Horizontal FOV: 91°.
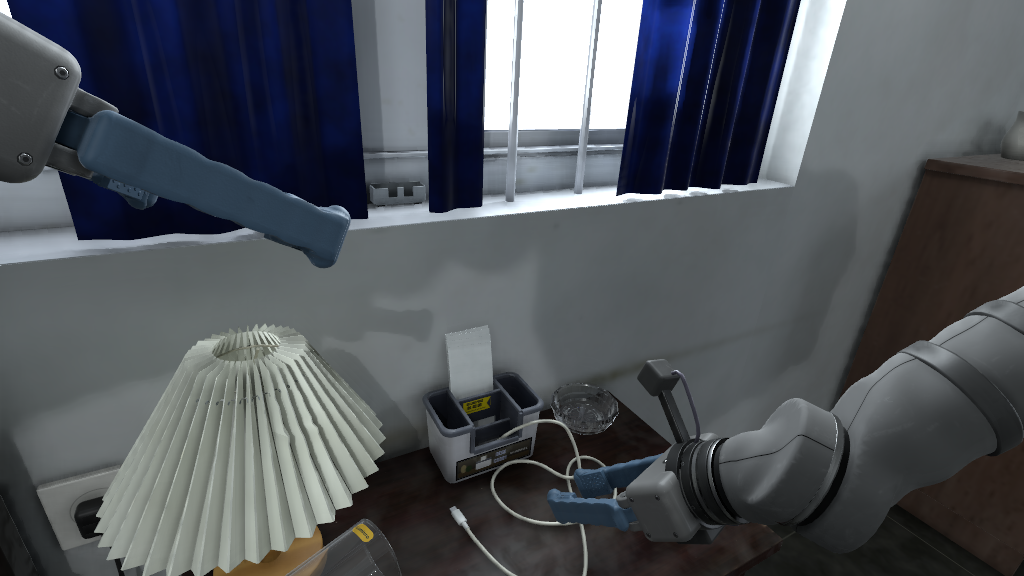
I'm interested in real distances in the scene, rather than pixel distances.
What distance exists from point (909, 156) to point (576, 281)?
844 millimetres

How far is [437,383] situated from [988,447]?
0.536 metres

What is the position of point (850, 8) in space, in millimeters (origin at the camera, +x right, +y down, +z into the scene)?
(530, -438, 786)

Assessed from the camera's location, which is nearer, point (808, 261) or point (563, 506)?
point (563, 506)

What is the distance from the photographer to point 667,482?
0.388m

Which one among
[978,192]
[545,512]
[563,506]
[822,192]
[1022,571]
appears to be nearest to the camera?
[563,506]

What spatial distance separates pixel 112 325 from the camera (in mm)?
464

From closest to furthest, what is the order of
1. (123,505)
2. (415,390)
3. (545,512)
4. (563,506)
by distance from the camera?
(123,505) < (563,506) < (545,512) < (415,390)

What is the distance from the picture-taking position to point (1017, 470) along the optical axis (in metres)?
1.018

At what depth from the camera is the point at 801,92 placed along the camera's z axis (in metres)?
0.856

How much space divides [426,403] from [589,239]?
313mm

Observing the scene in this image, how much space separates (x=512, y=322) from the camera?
695 millimetres

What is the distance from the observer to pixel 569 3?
0.695 metres

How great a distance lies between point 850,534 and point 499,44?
63.8 centimetres

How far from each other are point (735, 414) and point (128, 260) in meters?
1.102

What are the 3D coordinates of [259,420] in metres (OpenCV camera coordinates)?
(-0.189, 0.099, 0.376)

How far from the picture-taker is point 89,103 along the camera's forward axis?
0.571 ft

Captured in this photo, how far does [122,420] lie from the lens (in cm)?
49.9

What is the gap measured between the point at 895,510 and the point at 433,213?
134.2cm

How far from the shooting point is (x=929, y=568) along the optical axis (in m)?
1.070

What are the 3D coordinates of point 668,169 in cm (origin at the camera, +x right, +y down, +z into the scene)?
(23.8, -18.1, 76.4)

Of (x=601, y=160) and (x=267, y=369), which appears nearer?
(x=267, y=369)
